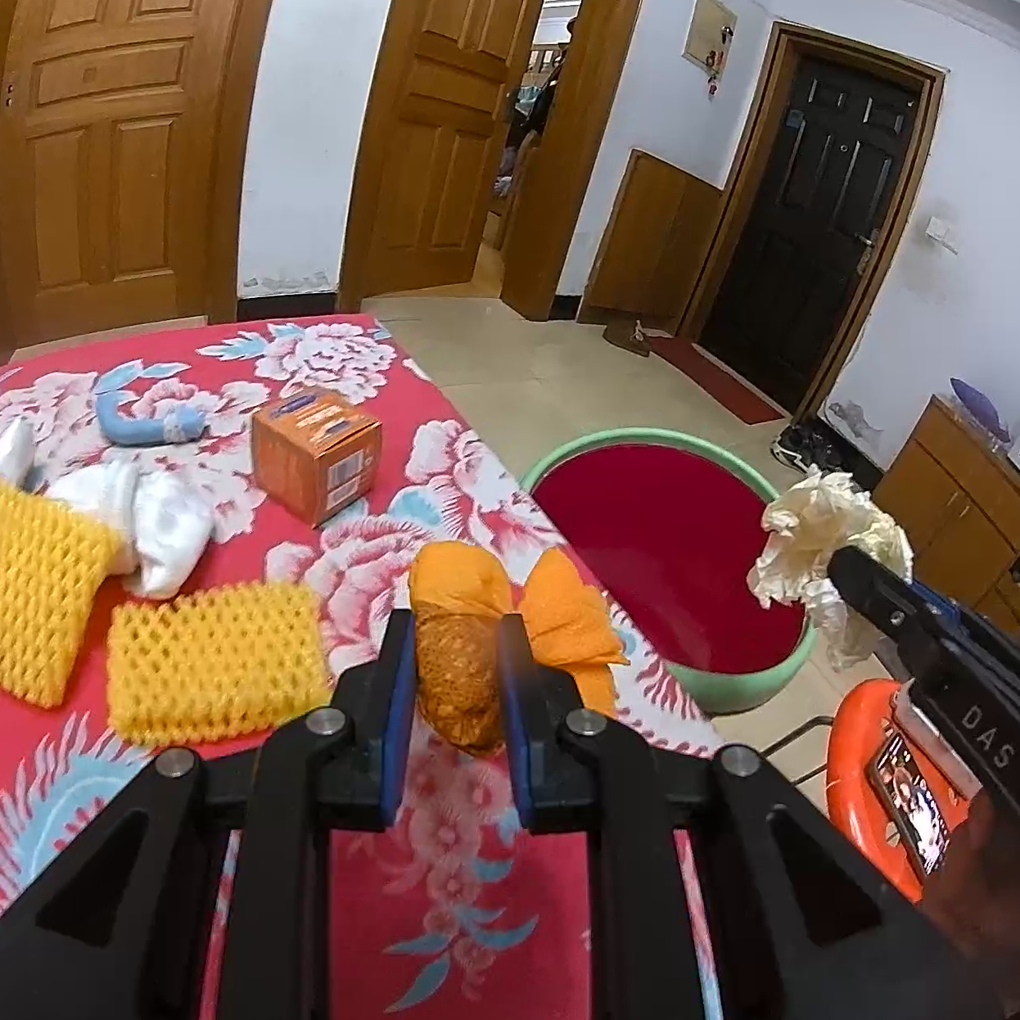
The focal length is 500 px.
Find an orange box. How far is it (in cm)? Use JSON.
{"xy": [318, 456], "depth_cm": 20.7}
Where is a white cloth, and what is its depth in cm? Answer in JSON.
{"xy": [158, 521], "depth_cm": 17.5}
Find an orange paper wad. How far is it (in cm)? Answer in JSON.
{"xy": [469, 636], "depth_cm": 11.8}
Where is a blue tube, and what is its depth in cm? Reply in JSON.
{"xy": [150, 427], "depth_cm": 24.2}
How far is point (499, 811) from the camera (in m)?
0.151
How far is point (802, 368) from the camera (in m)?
1.979
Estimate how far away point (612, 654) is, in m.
0.133
